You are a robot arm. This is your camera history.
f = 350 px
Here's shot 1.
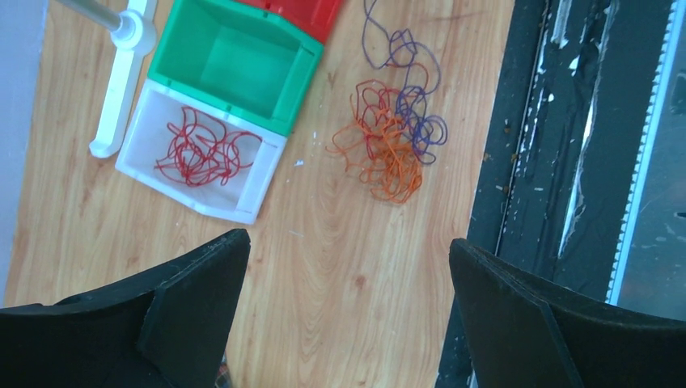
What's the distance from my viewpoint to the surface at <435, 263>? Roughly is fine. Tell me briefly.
The surface at <435, 263> sits 0.42 meters from the camera.

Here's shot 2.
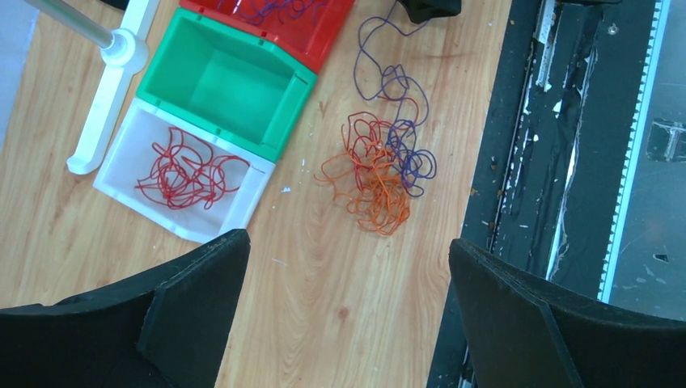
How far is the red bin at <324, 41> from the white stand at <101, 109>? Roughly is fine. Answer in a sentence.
From the red bin at <324, 41> to the white stand at <101, 109> it is 0.34 meters.

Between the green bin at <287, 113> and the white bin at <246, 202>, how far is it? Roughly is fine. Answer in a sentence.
The segment joining the white bin at <246, 202> and the green bin at <287, 113> has a length of 0.12 meters.

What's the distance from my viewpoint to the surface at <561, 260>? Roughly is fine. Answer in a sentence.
The camera sees the surface at <561, 260> at a depth of 0.39 meters.

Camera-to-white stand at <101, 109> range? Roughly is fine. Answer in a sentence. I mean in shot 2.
In camera coordinates, the white stand at <101, 109> has a depth of 0.49 meters.

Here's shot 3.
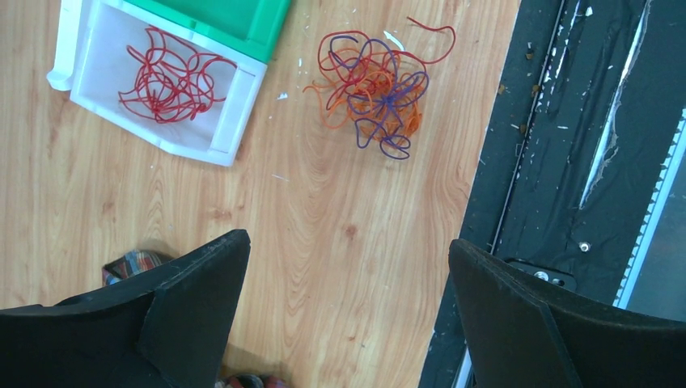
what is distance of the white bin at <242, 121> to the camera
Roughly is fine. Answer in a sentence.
The camera sees the white bin at <242, 121> at a depth of 0.38 meters.

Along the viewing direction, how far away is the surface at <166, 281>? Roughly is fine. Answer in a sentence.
The z-distance from the camera to the surface at <166, 281> is 0.09 meters.

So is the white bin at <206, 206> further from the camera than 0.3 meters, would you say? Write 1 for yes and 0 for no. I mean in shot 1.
1

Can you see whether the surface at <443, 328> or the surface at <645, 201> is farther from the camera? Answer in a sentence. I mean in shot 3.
When the surface at <443, 328> and the surface at <645, 201> are compared by camera distance, the farther is the surface at <443, 328>.

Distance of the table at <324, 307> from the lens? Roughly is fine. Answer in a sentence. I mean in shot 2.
Along the camera's viewing axis, the table at <324, 307> is 0.44 meters out.

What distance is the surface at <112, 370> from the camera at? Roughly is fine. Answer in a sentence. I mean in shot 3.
From where the picture was taken, the surface at <112, 370> is about 0.07 meters away.

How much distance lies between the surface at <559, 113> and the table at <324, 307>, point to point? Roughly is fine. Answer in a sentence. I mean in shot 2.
The surface at <559, 113> and the table at <324, 307> are 0.37 meters apart.

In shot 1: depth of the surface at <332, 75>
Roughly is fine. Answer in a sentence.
From the lens, the surface at <332, 75> is about 0.45 meters away.

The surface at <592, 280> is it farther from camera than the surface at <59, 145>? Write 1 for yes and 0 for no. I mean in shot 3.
0

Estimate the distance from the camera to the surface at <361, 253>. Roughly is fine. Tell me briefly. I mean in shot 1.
The surface at <361, 253> sits 0.44 meters from the camera.

